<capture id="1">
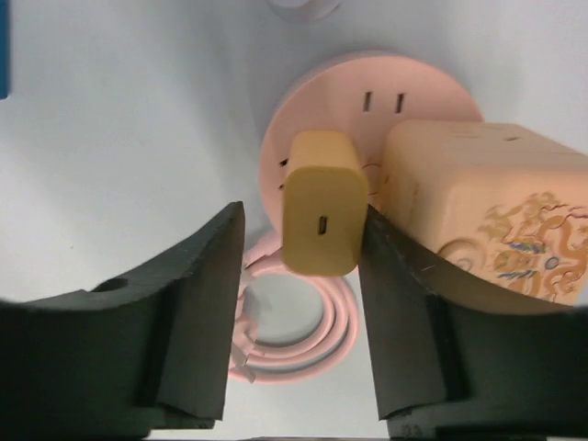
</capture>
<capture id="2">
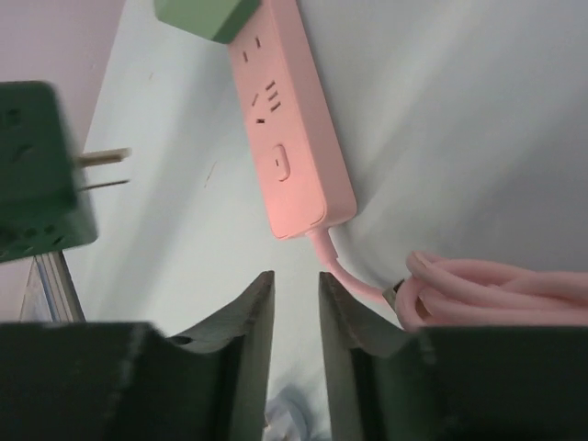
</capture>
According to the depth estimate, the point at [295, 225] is 7 inches from the camera.
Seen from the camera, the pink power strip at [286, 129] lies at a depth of 7 inches.
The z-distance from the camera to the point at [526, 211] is 5 inches.
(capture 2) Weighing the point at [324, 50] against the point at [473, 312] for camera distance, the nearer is the point at [473, 312].
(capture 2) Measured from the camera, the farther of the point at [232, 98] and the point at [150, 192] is the point at [150, 192].
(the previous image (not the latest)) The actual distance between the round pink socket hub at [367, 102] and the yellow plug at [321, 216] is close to 2 inches.
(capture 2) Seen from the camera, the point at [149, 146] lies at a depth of 13 inches.
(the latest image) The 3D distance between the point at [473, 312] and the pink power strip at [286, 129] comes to 5 inches.
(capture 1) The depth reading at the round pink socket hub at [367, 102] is 6 inches.
